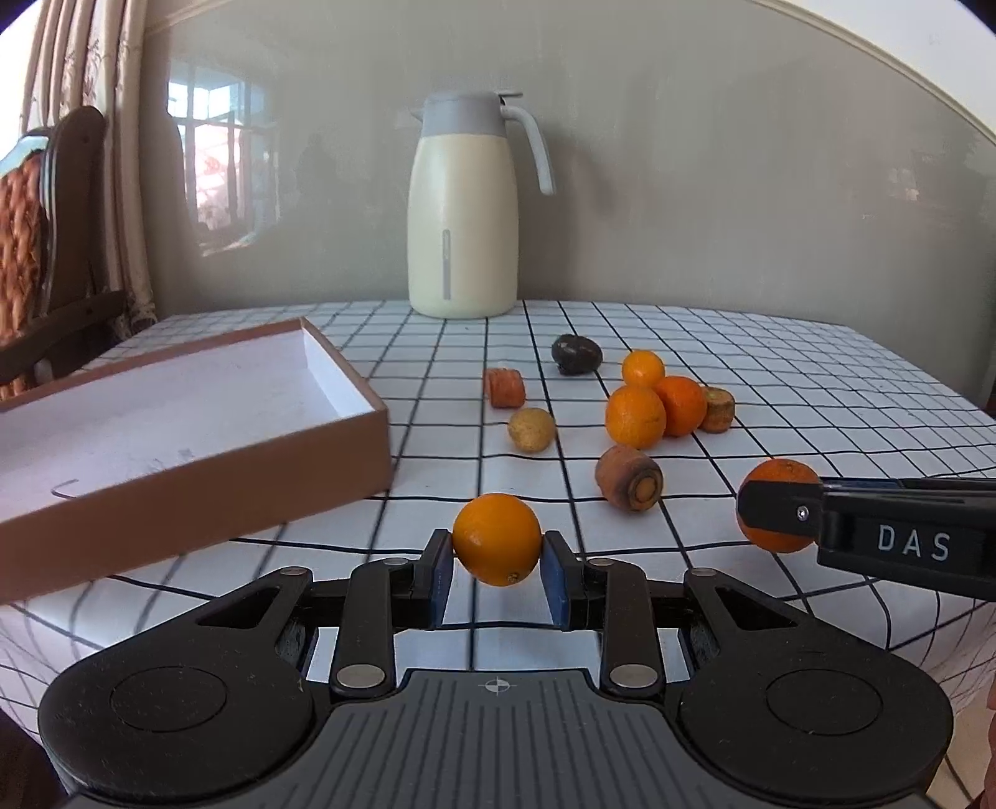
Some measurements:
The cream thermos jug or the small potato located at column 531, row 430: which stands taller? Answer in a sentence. Of the cream thermos jug and the small potato located at column 531, row 430, the cream thermos jug is taller.
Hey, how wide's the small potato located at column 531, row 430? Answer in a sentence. To grasp the small potato located at column 531, row 430, the gripper must open about 27 mm.
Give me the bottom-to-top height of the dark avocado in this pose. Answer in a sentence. As it sits, the dark avocado is 29 mm tall.
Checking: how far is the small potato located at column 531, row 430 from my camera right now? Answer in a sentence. The range from the camera to the small potato located at column 531, row 430 is 261 mm.
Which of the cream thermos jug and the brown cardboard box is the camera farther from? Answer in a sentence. For the cream thermos jug versus the brown cardboard box, the deeper object is the cream thermos jug.
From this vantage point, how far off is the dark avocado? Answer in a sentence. From the viewpoint of this photo, the dark avocado is 367 mm away.
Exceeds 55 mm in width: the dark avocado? No.
